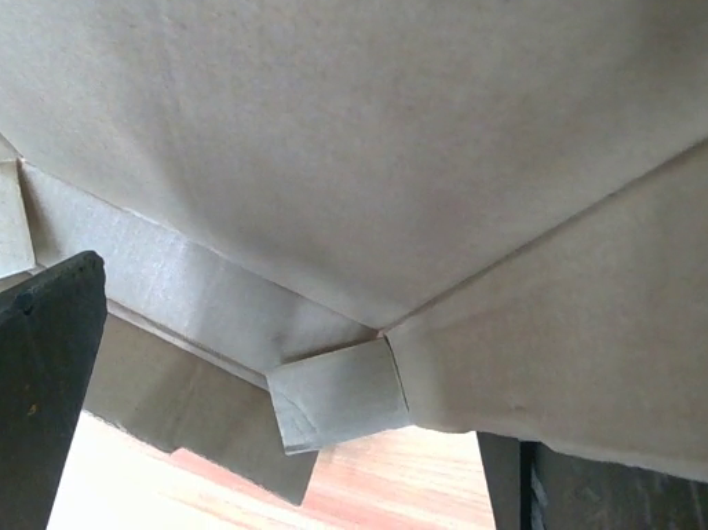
Hey, how wide's the cardboard strip @ column 336, row 391? A rough figure will do. Reply in plain English.
Answer: To grasp the cardboard strip @ column 336, row 391, the gripper must open about 25 mm.
From the image, estimate how long the cardboard strip @ column 336, row 391 really is. A rough figure will do. Reply in plain English.
Answer: Judging from the image, the cardboard strip @ column 336, row 391 is about 37 mm long.
Camera distance of the cardboard strip @ column 336, row 391? A rough figure will do. Reply in plain English.
Answer: The distance between the lens and the cardboard strip @ column 336, row 391 is 168 mm.
